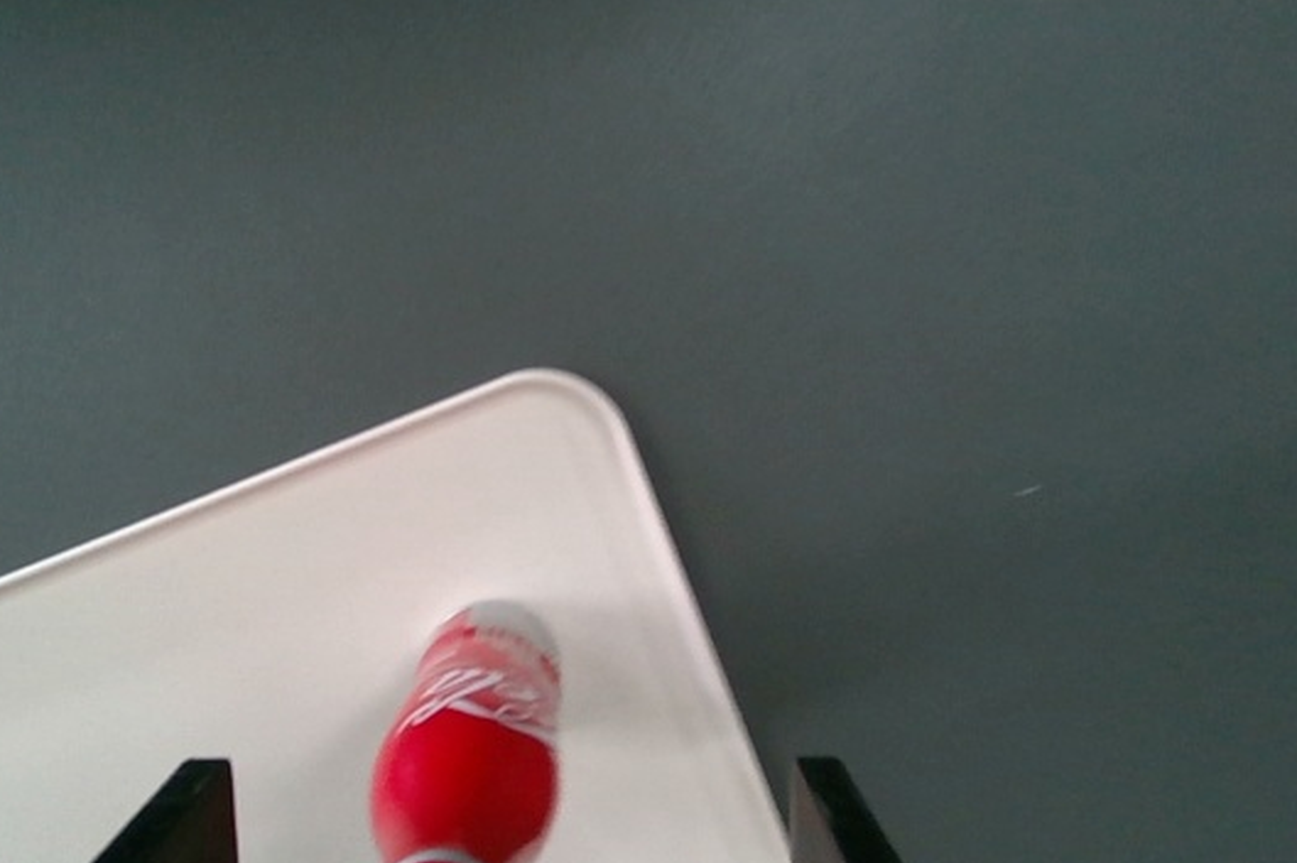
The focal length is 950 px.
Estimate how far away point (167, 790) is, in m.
0.13
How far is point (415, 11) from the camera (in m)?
0.35
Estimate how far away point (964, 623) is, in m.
0.37
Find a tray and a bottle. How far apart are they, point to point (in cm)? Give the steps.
Tray: pixel (138, 670), depth ≈ 36.2 cm
Bottle: pixel (459, 807), depth ≈ 22.0 cm
Difference across the image ≈ 14.0 cm
Depth difference = 36.2 - 22.0 = 14.2 cm
Straight-line distance = √(difference across the image² + depth difference²) = √(14.0² + 14.2²) = 19.9 cm
